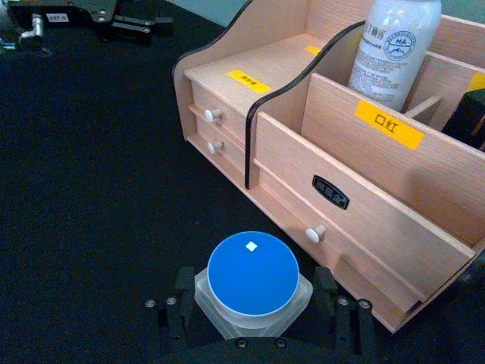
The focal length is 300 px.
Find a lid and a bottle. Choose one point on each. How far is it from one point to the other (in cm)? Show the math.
Lid: at (253, 273), depth ≈ 17.2 cm
Bottle: at (402, 26), depth ≈ 18.4 cm
Offset across the image ≈ 17.6 cm
Depth offset = 18.4 - 17.2 = 1.2 cm
Distance = sqrt(offset across the image^2 + depth offset^2) = sqrt(17.6^2 + 1.2^2) = 17.6 cm
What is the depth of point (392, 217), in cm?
16.7
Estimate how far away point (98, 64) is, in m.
0.486
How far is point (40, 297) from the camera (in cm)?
21.8
